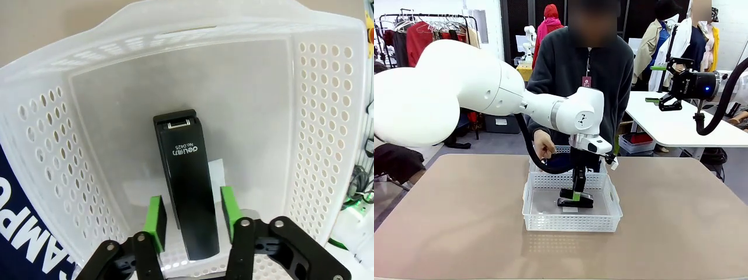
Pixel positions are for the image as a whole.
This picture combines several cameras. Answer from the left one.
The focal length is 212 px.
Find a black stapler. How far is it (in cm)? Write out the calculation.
Pixel: (187, 187)
Endpoints: (168, 189), (210, 180)
Apparent size = sqrt((210 - 168)**2 + (189 - 180)**2) = 43 px
Actual size ~ 3.1 cm
Depth = focal length * actual size / apparent size = 212 * 3.1 / 43 = 15.3 cm
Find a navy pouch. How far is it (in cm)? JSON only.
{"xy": [17, 233], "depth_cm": 13.1}
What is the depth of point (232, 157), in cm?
20.2
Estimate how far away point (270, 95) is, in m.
0.186
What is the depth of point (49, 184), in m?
0.107
